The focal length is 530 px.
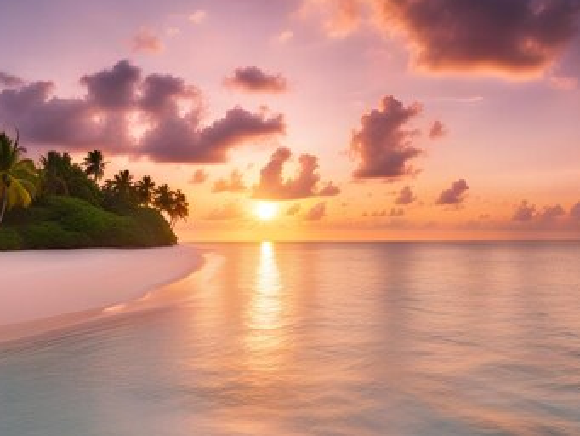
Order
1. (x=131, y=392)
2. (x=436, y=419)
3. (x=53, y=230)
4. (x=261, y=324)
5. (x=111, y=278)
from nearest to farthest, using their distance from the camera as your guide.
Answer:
1. (x=436, y=419)
2. (x=131, y=392)
3. (x=261, y=324)
4. (x=111, y=278)
5. (x=53, y=230)

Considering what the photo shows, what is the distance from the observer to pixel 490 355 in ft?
40.4

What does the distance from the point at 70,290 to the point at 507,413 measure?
761 inches

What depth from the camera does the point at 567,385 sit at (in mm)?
9467

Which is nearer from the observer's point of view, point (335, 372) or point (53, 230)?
point (335, 372)

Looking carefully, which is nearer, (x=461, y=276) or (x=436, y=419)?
(x=436, y=419)

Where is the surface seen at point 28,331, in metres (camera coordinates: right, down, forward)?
(-6.64, 2.93, 15.17)

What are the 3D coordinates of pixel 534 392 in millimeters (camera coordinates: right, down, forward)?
(4470, 3197, 9180)

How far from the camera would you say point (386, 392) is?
951 centimetres

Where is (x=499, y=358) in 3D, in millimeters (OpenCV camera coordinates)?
(4919, 3310, 11927)

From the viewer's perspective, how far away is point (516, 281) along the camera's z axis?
3280 cm

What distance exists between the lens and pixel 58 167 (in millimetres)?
57824

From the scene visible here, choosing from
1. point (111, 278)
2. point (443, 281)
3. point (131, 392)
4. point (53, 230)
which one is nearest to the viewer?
point (131, 392)

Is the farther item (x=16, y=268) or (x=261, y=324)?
(x=16, y=268)

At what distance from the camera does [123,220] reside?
5839 centimetres

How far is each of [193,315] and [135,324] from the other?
245 cm

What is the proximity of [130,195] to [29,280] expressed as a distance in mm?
50134

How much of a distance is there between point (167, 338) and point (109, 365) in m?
2.99

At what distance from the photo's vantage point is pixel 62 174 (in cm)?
5802

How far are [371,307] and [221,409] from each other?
45.1 feet

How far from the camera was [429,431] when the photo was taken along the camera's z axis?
7.47 metres

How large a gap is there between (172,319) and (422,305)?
33.3ft

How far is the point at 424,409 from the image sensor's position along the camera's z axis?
8470 mm
